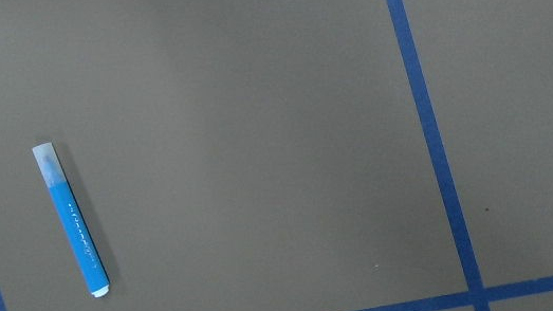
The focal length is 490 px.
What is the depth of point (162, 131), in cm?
38.4
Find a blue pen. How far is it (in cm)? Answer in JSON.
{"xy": [80, 240], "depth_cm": 39.8}
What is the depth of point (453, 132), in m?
0.330
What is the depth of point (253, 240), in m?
0.372
